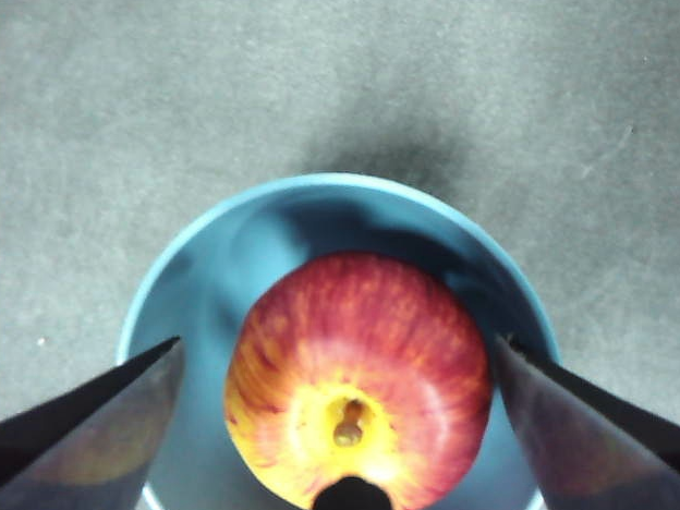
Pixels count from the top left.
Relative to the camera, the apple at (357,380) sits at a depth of 11.8cm.
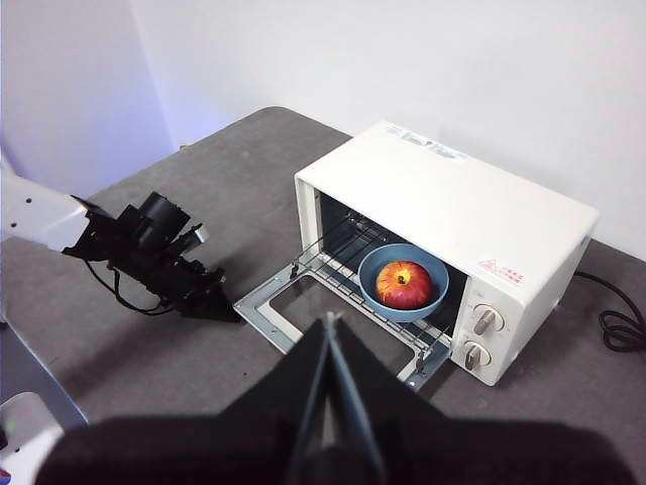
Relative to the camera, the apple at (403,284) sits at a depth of 58.1cm.
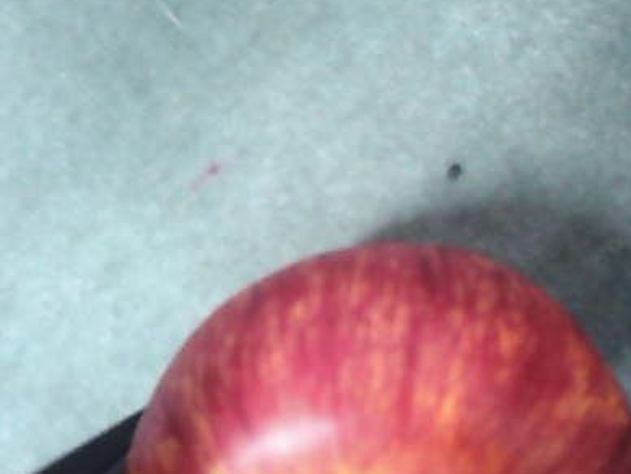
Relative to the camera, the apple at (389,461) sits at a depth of 7.8cm.
